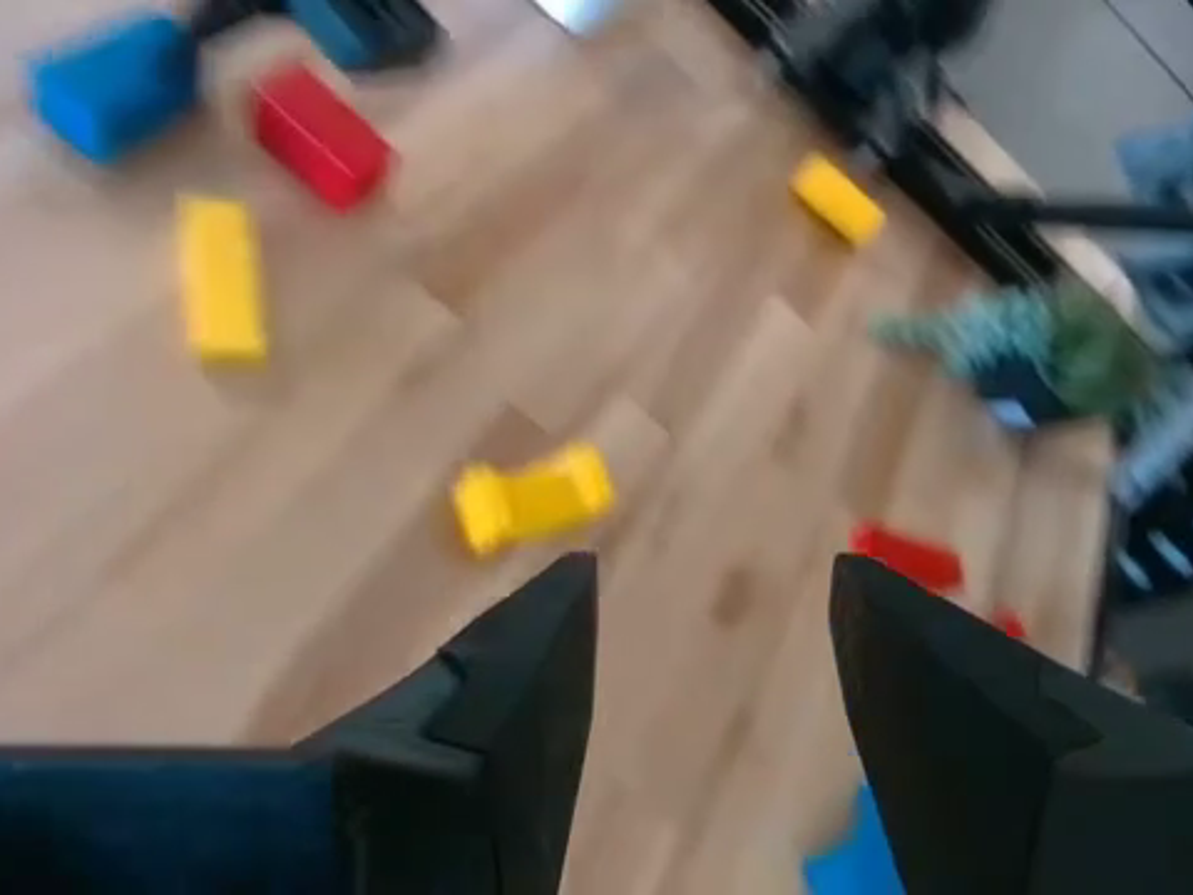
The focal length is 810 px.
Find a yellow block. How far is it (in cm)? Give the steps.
Location: (530, 500)
Edges: (456, 516), (610, 478)
Size in pixels = √((610 - 456)² + (516 - 478)²) = 159 px
Physical size ≈ 7.2 cm
Depth = focal length × physical size / size in pixels = 810 × 7.2 / 159 = 36.7 cm
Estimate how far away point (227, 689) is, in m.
0.289
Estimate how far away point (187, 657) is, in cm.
28.6
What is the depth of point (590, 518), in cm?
39.4
